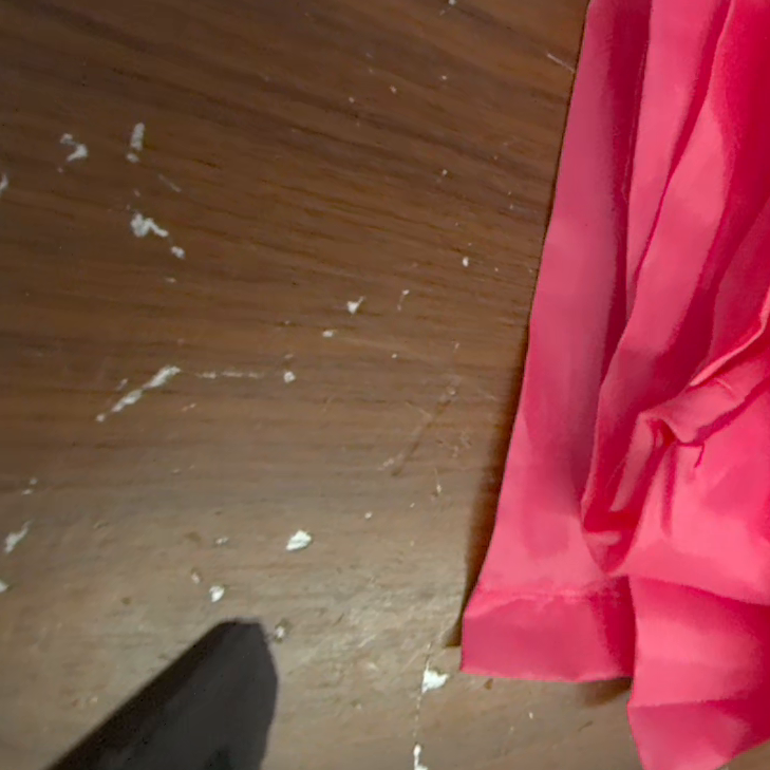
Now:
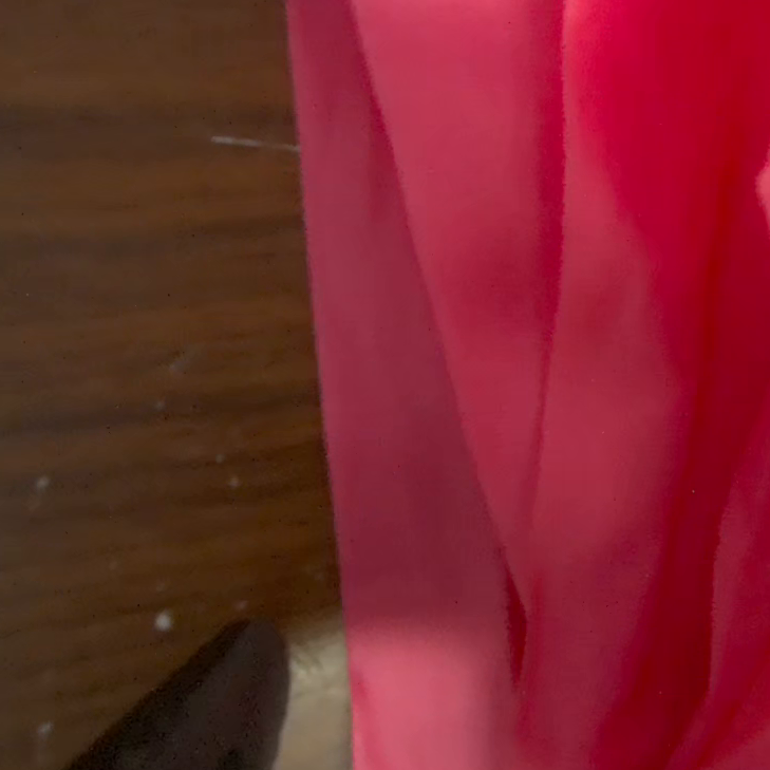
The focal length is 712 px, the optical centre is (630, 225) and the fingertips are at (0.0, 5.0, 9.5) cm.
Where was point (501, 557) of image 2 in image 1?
[617, 280]
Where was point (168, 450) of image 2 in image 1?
[492, 180]
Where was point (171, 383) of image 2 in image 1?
[502, 150]
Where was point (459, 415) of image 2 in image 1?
[627, 202]
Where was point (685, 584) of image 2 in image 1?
[704, 302]
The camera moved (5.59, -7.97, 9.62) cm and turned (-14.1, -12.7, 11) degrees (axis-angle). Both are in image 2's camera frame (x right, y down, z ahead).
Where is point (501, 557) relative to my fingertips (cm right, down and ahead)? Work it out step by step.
Same point in image 1: (617, 280)
Lens distortion: small
With the camera's turn undone = (617, 280) rotated by (14.1, 12.7, -11) degrees = (771, 89)
Disparity in y = 89 - 557 = -468 px
Pixels from centre = 89 - 225 = -136 px
Depth = (focal length × move down - pixels from centre × move ahead) / disparity = (712 × (-7.97) - (-136) × 9.62) / (-468) = (-5674.64 - (-1308.32)) / (-468) = -4366.32 / (-468) = 9.3 cm
Right of the camera ≈ -1.7 cm
Down from the camera ≈ 4.0 cm
Offset = (right, down, depth) - fingertips = (-1.7, 4.0, 9.3) - (0.0, 5.0, 9.5) = (-1.7, -1.0, -0.2) cm
Between the fingers? yes
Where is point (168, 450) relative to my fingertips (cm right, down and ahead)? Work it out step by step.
Same point in image 1: (492, 180)
Lens distortion: small
With the camera's turn undone = (492, 180) rotated by (14.1, 12.7, -11) degrees = (625, 14)
Disparity in x = 625 - 168 = 457 px
Pixels from centre = 625 - 630 = -5 px
Depth = (focal length × move right - pixels from centre × move ahead) / disparity = (712 × 5.59 - (-5) × 9.62) / 457 = (3980.08 - (-48.1)) / 457 = 4028.18 / 457 = 8.8 cm
Right of the camera ≈ -5.7 cm
Down from the camera ≈ 2.6 cm
Offset = (right, down, depth) - fingertips = (-5.7, 2.6, 8.8) - (0.0, 5.0, 9.5) = (-5.7, -2.4, -0.7) cm
Between the fingers? no
